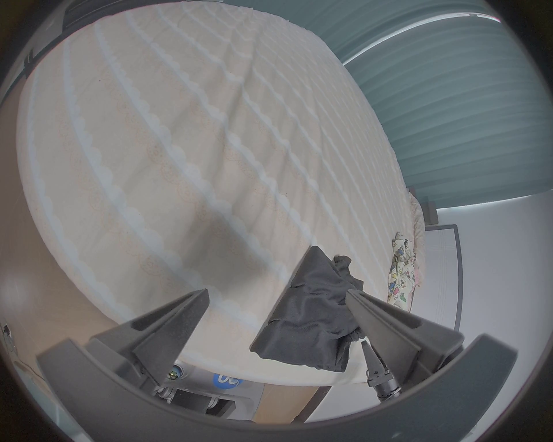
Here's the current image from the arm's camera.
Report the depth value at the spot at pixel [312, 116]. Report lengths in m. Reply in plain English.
Its depth is about 0.290 m.
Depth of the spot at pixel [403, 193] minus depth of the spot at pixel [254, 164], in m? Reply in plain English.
It's 0.664 m farther away.
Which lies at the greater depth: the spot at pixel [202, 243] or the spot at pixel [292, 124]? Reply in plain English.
The spot at pixel [292, 124] is farther.
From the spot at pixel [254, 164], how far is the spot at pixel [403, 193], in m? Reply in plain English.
About 1.150 m.
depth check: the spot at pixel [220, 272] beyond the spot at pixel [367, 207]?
Nope
